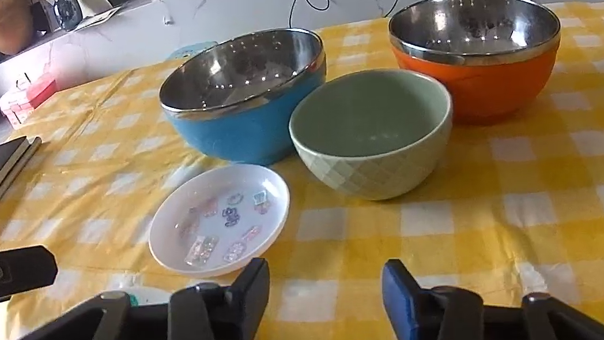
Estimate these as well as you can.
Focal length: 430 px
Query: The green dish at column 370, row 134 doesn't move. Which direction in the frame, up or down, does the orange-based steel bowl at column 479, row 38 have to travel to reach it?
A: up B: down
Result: B
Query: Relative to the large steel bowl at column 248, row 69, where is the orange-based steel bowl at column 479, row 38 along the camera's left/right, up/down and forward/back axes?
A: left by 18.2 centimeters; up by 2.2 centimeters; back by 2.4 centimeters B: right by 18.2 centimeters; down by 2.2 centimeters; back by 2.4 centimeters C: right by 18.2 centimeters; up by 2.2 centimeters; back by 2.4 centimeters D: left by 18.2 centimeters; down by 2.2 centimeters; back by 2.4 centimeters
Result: C
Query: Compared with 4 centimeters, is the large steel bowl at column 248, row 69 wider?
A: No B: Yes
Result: B
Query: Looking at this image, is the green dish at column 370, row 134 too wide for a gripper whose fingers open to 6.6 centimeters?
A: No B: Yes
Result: B
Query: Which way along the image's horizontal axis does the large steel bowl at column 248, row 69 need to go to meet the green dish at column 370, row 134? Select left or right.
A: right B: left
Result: A
